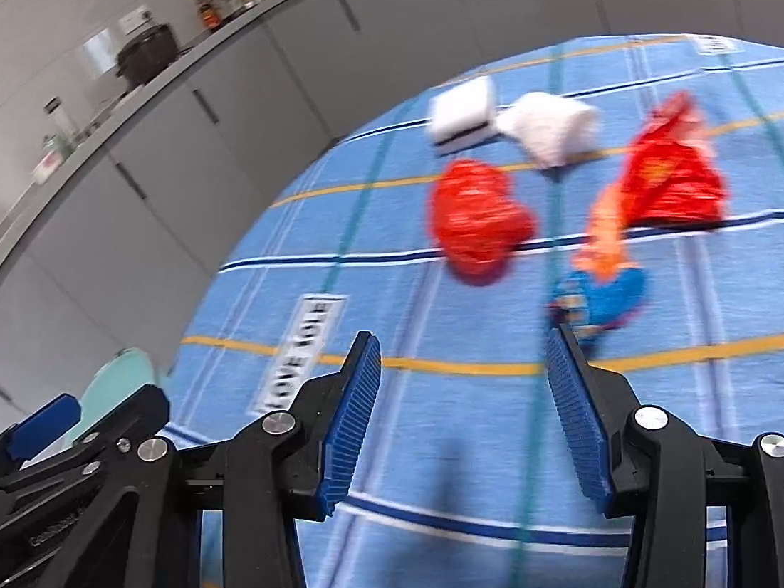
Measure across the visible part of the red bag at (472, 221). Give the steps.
True size ≈ 5.2 cm
Edge pixels: (437, 245), (512, 195)
Apparent size = √((512 - 437)² + (245 - 195)²) = 90 px
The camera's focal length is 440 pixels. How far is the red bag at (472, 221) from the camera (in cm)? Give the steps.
Depth = focal length × true size / apparent size = 440 × 5.2 / 90 = 25.4 cm
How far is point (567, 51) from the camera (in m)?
0.414
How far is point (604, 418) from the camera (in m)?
0.077
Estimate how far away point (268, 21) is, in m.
1.513
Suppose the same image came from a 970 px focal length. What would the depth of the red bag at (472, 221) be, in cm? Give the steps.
Depth = focal length × true size / apparent size = 970 × 5.2 / 90 = 56.0 cm
